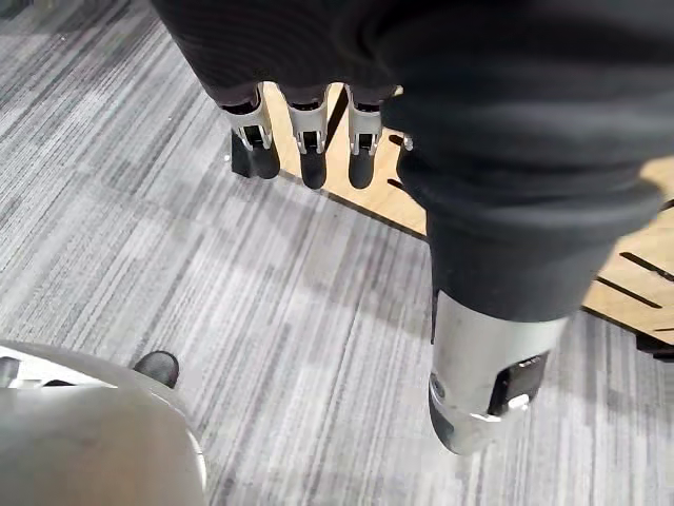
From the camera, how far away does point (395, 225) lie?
0.738 meters

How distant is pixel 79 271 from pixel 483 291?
65.6 cm

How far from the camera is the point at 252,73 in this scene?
86 millimetres

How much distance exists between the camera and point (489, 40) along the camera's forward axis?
0.148 feet

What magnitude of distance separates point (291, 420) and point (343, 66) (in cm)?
59.8

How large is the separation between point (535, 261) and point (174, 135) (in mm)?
741

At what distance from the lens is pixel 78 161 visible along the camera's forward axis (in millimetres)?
575

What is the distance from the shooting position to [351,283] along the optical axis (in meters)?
0.670

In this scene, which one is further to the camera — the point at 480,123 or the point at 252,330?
the point at 252,330

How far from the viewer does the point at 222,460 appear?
521 millimetres

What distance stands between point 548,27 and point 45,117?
82.4 centimetres

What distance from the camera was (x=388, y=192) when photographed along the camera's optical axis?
24.74 inches

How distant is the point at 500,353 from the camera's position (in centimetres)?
8.3

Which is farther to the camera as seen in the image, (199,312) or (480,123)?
(199,312)

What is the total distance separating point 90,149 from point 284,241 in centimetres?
39.2

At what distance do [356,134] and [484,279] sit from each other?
0.359 feet

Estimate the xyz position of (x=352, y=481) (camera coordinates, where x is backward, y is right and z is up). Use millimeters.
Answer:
(-569, 10, -389)

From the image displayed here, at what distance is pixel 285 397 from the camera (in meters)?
0.574

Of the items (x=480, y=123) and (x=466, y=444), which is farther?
(x=466, y=444)

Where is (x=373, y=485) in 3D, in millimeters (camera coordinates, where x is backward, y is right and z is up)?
(-577, 48, -403)

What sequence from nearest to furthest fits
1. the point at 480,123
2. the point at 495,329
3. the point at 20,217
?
1. the point at 480,123
2. the point at 495,329
3. the point at 20,217

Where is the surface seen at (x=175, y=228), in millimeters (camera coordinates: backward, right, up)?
(-593, -319, 64)

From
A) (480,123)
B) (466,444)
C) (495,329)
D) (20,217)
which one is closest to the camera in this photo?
(480,123)
